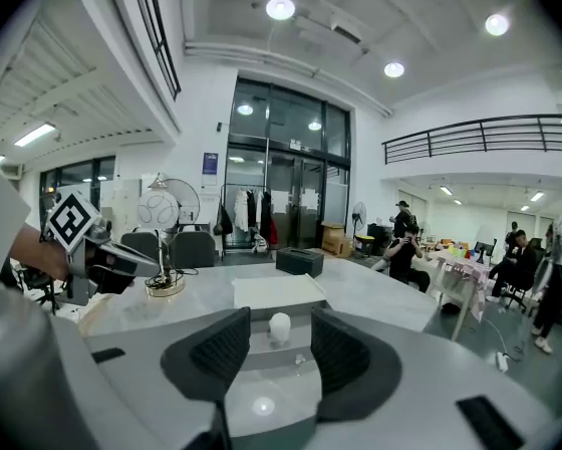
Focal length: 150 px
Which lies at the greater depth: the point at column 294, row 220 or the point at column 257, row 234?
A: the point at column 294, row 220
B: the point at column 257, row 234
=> A
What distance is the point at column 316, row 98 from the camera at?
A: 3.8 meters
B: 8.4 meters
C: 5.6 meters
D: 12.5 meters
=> A
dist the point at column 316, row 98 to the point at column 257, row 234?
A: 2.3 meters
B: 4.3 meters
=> B
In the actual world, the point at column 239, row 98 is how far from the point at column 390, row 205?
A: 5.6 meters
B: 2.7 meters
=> A
